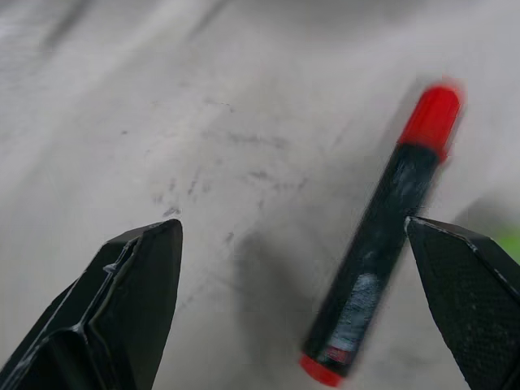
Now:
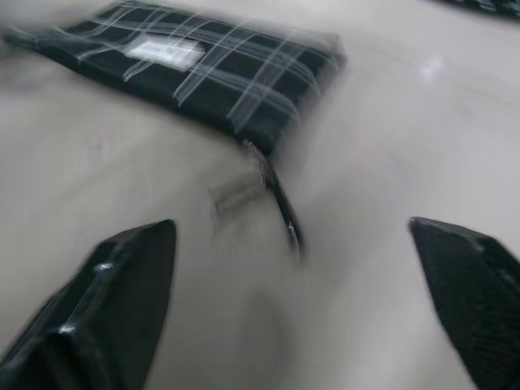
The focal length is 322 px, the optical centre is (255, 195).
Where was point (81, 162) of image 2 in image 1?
[155, 207]
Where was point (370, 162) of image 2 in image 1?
out of view
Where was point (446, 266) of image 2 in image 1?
on the gripper
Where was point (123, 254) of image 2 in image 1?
on the gripper
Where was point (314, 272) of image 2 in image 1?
out of view
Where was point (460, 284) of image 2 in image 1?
on the gripper
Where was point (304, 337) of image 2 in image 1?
out of view
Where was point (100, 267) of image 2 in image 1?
on the gripper
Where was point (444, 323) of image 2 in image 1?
on the gripper
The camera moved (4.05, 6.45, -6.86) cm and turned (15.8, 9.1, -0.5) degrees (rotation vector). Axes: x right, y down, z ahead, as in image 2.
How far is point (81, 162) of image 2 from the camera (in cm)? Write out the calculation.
Match in image 1: (155, 207)
Lens distortion: small
Corrected for the turn = (155, 207) rotated by (-15.8, -9.1, 0.5) degrees = (88, 302)
Shift in y = 302 - 162 = 140 px
Pixels from centre = 302 - 195 = 107 px
Depth = (focal length · move down - pixels from centre · move ahead) / shift = (322 · 6.45 - 107 · (-6.86)) / 140 = (2076.9 - (-734.02)) / 140 = 2810.92 / 140 = 20.1 cm
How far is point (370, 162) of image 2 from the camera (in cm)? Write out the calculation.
Match in image 1: out of view, so can't triangulate
Depth ≈ 18.7 cm
